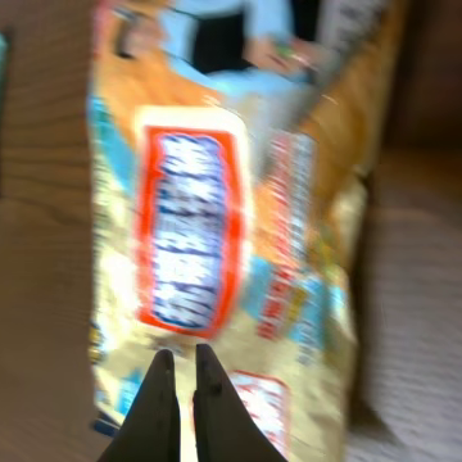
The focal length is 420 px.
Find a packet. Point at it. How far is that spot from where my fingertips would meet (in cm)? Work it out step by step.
Where the fingertips would meet: at (171, 382), depth: about 9.5 cm
Packet: at (240, 85), depth: about 13.4 cm
Forward = object depth - fingertip depth = 13.4 - 9.5 = 3.9 cm
Right of the fingertips: about 2.2 cm
Down from the fingertips: about -8.1 cm
Straight-line distance = sqrt(forward^2 + right^2 + down^2) = sqrt(3.9^2 + 2.2^2 + (-8.1)^2) = 9.3 cm
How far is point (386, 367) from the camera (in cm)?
15.0
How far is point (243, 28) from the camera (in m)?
0.130
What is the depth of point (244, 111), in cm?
13.5
